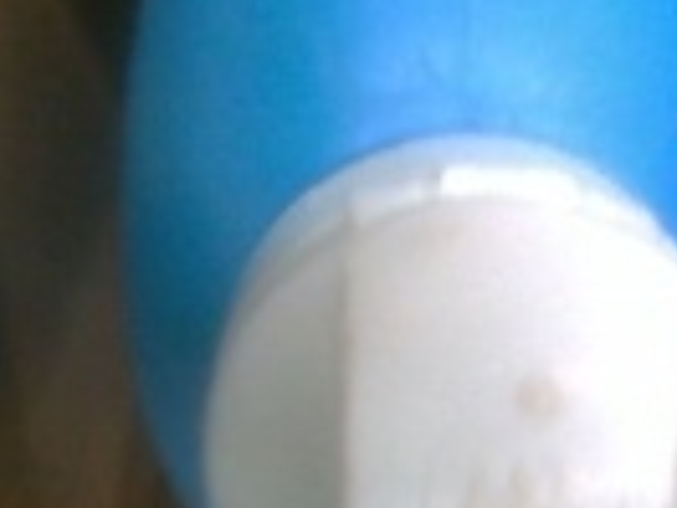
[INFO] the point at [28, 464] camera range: 12.1 centimetres
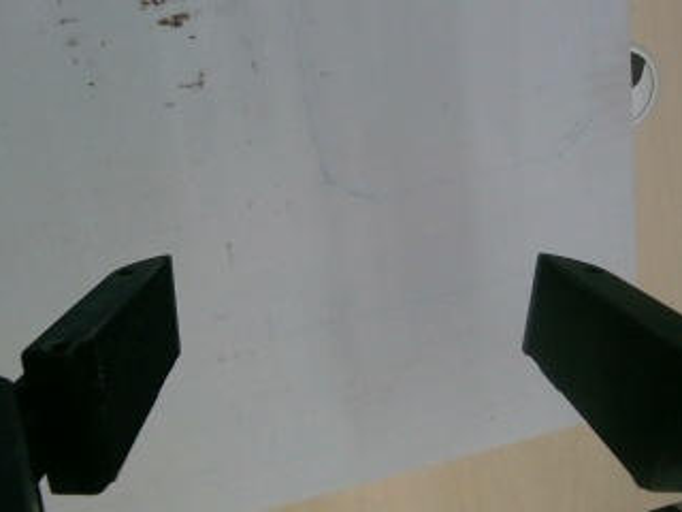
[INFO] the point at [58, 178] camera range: 24.3 centimetres
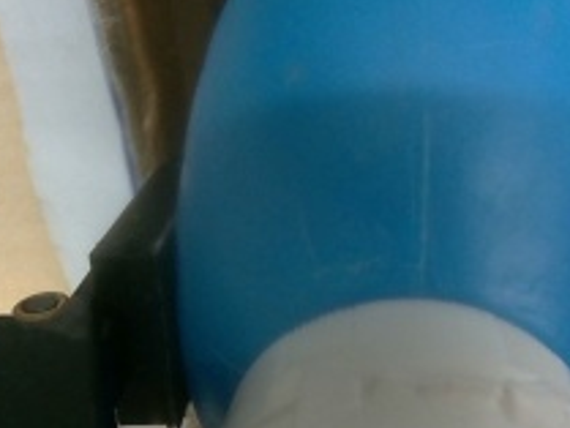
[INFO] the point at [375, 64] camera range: 6.8 centimetres
